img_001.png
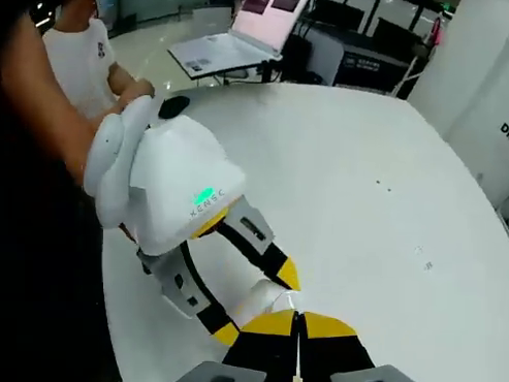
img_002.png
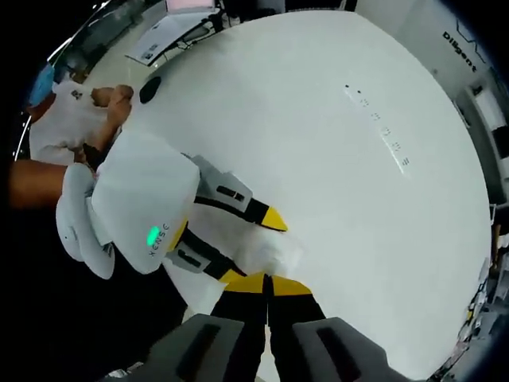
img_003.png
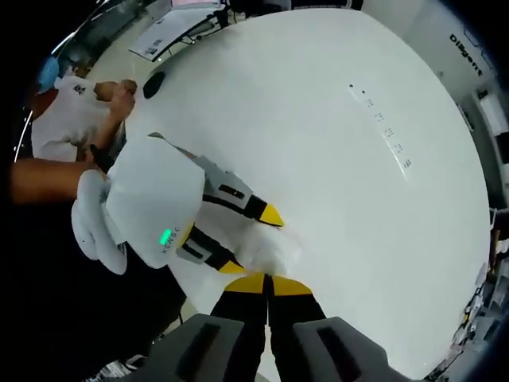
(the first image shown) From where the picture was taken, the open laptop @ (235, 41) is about six hundred thirty millimetres away.
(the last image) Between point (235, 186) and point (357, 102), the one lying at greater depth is point (357, 102).
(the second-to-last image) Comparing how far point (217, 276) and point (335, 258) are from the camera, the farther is point (335, 258).
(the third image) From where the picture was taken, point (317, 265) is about three hundred millimetres away.
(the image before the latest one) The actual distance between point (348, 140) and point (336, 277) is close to two hundred seventy-six millimetres.
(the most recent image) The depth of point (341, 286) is two hundred ninety-one millimetres.
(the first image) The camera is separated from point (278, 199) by four hundred nine millimetres.
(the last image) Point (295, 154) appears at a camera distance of three hundred sixteen millimetres.
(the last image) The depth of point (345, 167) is three hundred five millimetres.
